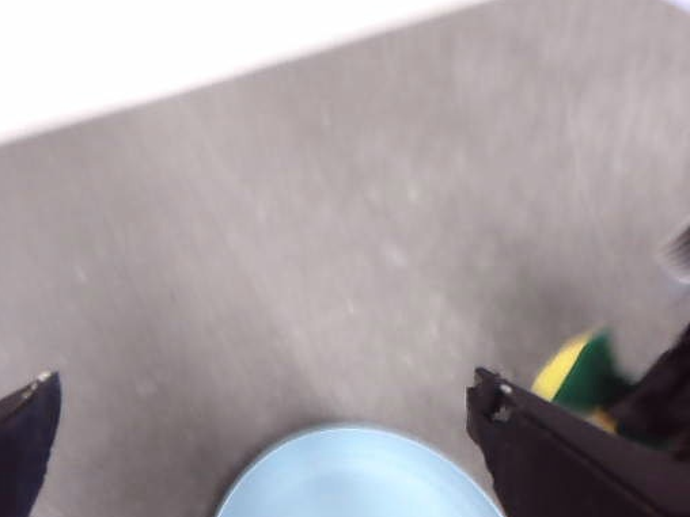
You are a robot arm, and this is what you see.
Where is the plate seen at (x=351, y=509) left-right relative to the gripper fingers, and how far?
right 2.3 in
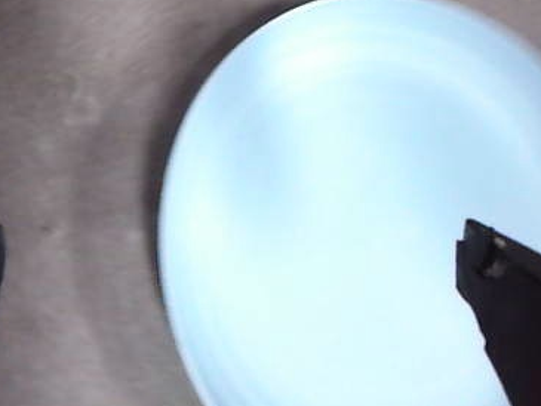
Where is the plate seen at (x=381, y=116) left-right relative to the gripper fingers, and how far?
right 2.5 in
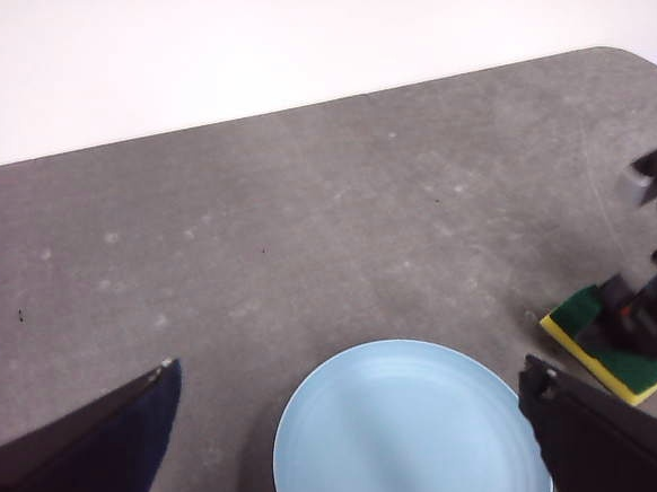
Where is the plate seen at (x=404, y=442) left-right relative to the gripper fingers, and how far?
right 1.6 in
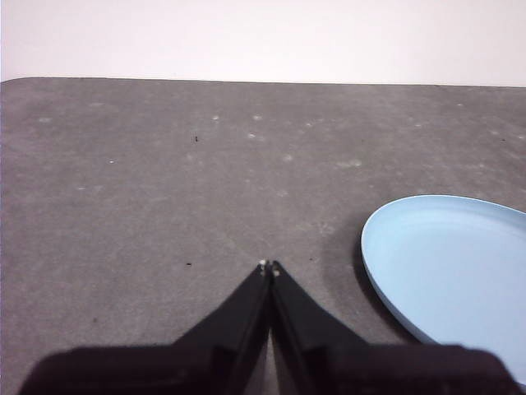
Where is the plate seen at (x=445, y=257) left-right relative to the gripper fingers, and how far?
right 6.0 in
